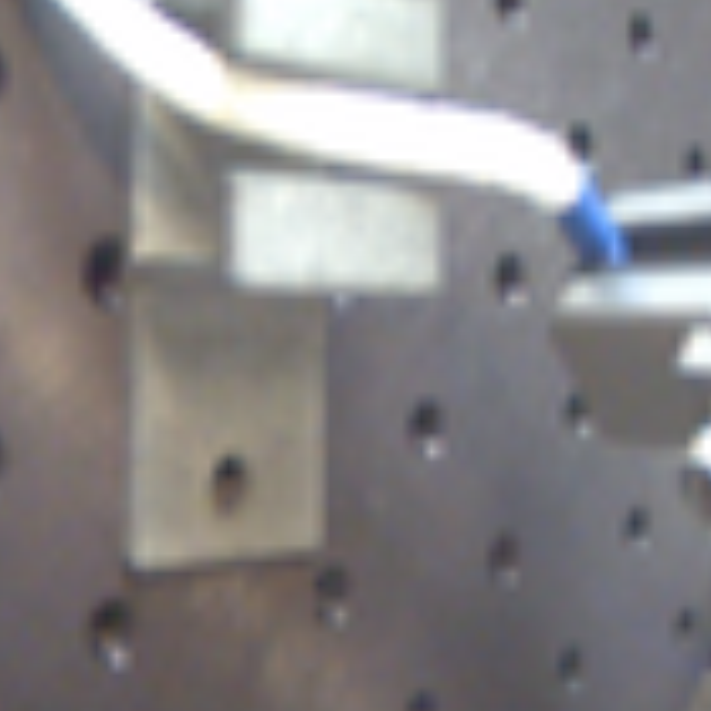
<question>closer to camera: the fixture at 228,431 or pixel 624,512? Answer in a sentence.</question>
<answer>The nearer one is the fixture at 228,431.</answer>
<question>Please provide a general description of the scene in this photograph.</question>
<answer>The photograph is a blurry close-up of a dark greyish surface. A bracket-like metal piece is on the left, with a thick white cable-like object passing across the top. On the right, part of a silvery metallic object enters the view.</answer>
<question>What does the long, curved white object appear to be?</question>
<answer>A cable or tube</answer>
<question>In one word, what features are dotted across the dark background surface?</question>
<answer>Holes</answer>
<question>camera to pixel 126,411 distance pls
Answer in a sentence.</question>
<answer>Its depth is about 0.132m.</answer>
